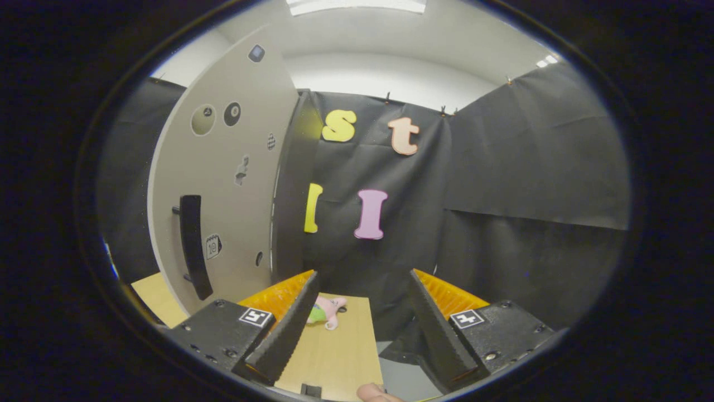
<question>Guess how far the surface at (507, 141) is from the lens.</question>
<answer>51.1 cm</answer>
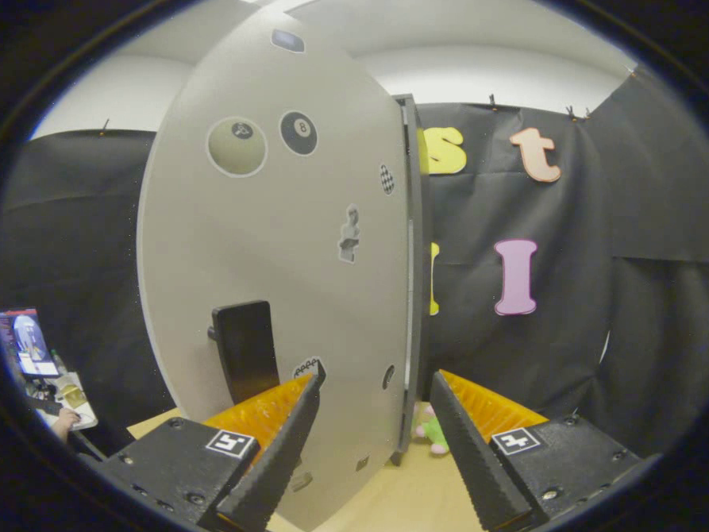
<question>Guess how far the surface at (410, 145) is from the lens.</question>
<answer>38.7 cm</answer>
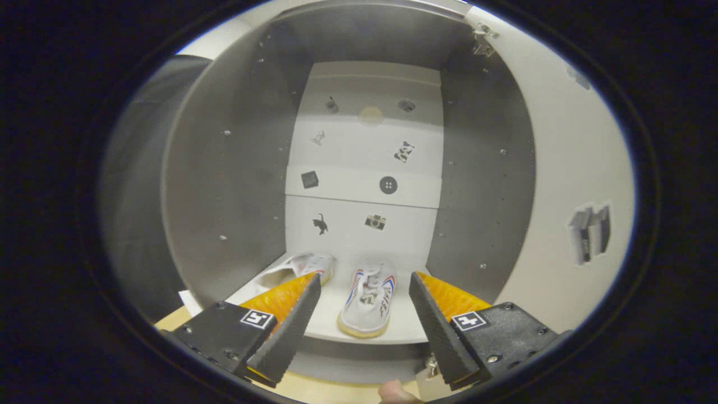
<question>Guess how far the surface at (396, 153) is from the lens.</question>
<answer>36.8 cm</answer>
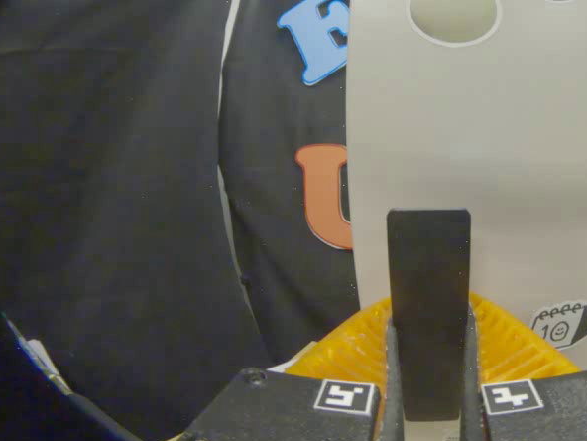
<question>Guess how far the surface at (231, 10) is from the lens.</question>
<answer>104.5 cm</answer>
